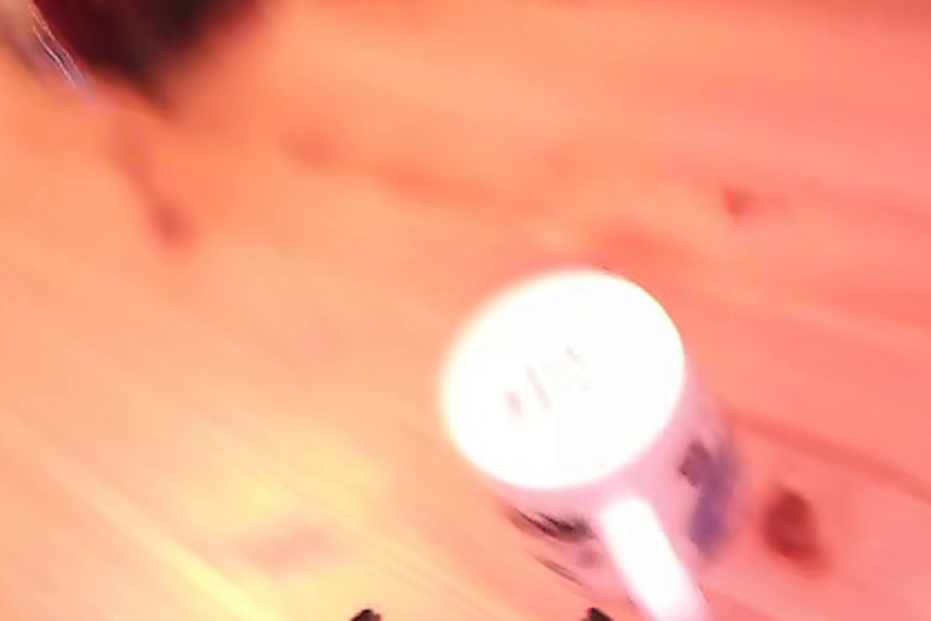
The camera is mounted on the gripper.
Input: Let me know the length of the cup.
Options: 4 inches | 2 inches
Output: 4 inches
Input: teleop here, will the cup fit between the pads at 1.4 inches open?
Options: No | Yes
Output: No
Input: How far does the cup lie from the point of view of this shot?
Options: 11 inches | 8 inches
Output: 11 inches
